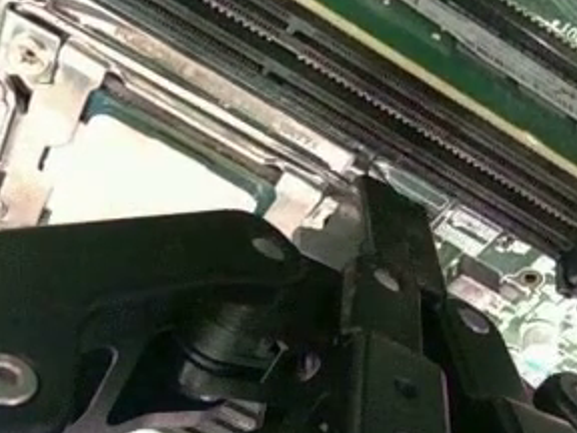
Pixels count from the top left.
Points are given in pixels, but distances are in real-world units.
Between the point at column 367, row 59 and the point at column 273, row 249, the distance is 5.0 centimeters.
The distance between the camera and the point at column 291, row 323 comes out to 11.1 centimeters.
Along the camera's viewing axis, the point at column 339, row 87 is 15.6 centimeters out.
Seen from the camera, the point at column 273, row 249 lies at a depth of 11.2 centimeters.
